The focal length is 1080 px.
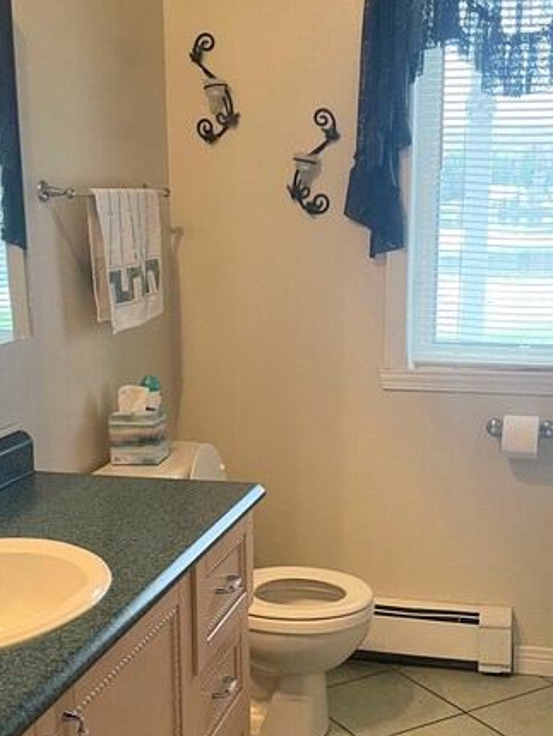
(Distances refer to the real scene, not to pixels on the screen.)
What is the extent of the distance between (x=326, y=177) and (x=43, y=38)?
3.23 ft

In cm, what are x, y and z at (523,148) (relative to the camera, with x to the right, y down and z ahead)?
(70, -62, 313)

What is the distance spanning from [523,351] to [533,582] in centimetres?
71

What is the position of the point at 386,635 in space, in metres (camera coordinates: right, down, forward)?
(0.35, 0.85, 3.35)

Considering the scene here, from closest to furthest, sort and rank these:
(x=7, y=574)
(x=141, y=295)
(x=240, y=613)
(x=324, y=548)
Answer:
1. (x=7, y=574)
2. (x=240, y=613)
3. (x=141, y=295)
4. (x=324, y=548)

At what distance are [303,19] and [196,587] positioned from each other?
188 centimetres

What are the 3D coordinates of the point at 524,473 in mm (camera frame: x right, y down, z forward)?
(747, 317, 3217)

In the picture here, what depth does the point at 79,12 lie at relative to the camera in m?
2.77

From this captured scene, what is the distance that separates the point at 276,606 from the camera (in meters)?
2.74

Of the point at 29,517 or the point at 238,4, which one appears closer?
the point at 29,517

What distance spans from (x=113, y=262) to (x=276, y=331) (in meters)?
0.77

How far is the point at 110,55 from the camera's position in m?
2.96

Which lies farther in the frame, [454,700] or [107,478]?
[454,700]

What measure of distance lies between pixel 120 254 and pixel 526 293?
3.93 ft

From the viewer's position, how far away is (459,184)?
319 cm

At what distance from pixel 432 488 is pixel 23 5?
1.75m

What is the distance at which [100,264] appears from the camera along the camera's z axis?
2706 millimetres

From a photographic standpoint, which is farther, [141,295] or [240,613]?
[141,295]

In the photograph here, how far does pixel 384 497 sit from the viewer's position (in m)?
3.35

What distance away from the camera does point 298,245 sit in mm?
3320

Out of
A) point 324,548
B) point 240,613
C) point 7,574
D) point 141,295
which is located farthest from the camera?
point 324,548

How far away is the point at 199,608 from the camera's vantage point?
2.01 m

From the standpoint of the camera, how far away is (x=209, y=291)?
342 centimetres
